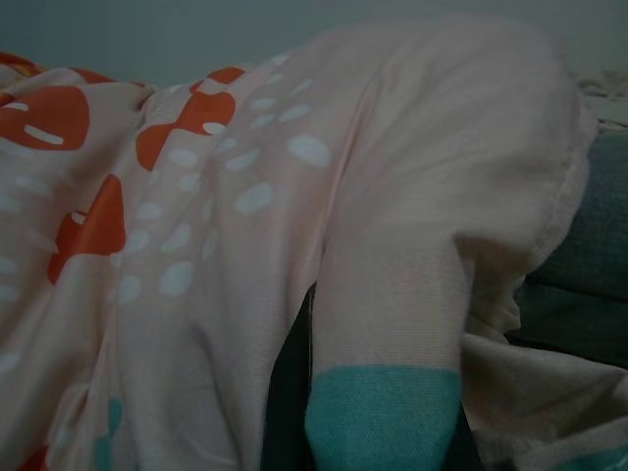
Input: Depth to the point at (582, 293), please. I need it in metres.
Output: 0.19 metres.
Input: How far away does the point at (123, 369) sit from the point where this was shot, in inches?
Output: 4 inches.
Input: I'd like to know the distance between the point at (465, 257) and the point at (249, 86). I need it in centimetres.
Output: 15 centimetres.
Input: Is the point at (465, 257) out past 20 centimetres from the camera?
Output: No.
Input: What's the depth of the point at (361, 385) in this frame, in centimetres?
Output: 6 centimetres.
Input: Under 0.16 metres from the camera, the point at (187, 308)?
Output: Yes.
